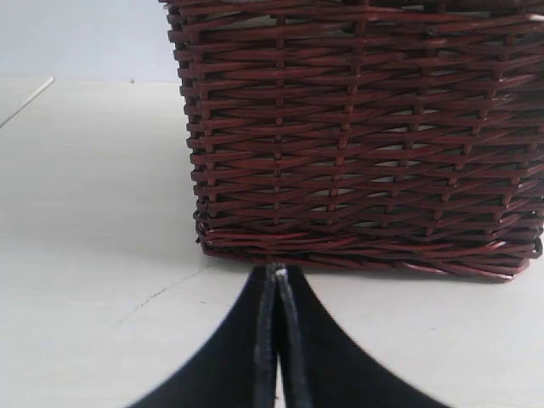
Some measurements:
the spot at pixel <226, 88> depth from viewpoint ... 267 mm
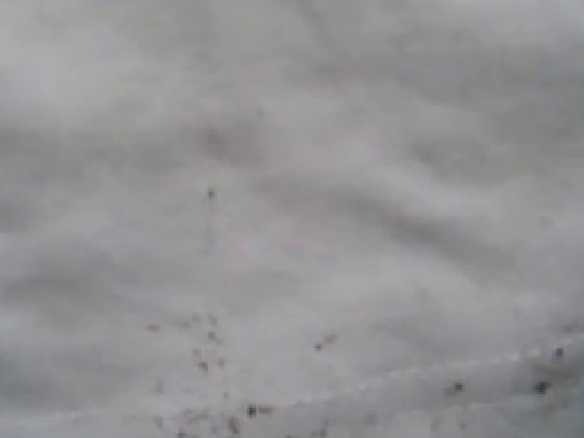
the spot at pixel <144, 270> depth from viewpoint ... 118 mm
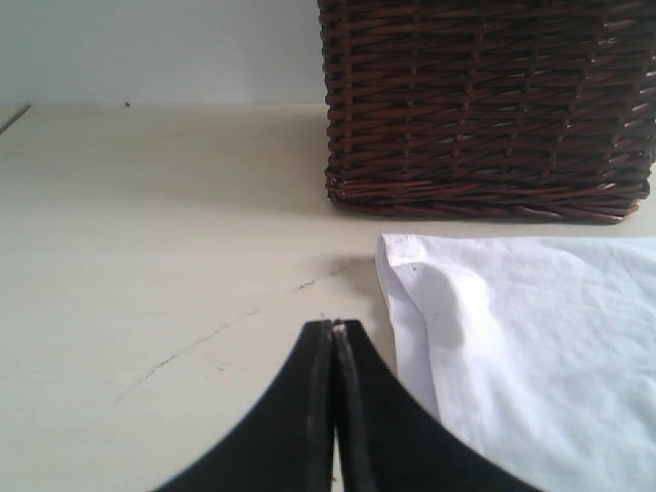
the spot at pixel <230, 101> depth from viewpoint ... 663 mm
